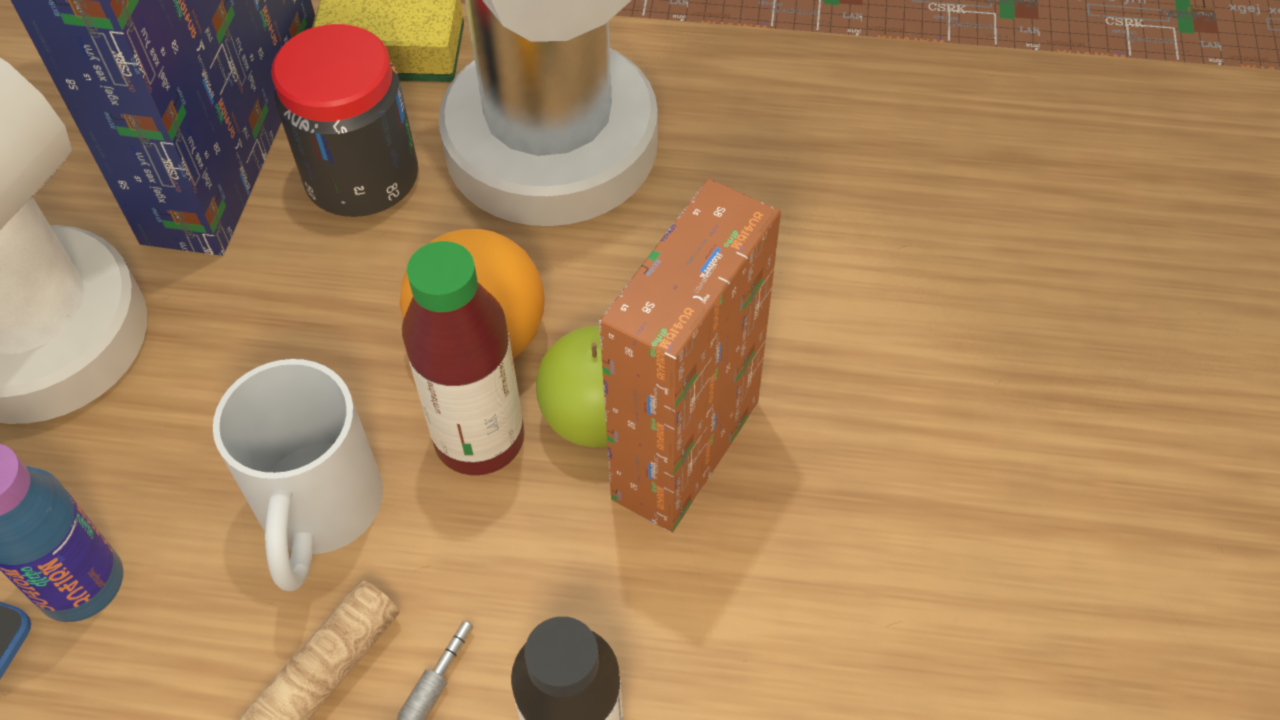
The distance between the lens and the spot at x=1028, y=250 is 773 millimeters.
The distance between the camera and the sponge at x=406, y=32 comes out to 832 millimeters.
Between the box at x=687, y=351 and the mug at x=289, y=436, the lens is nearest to the box.
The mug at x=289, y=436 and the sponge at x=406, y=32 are 287 millimeters apart.
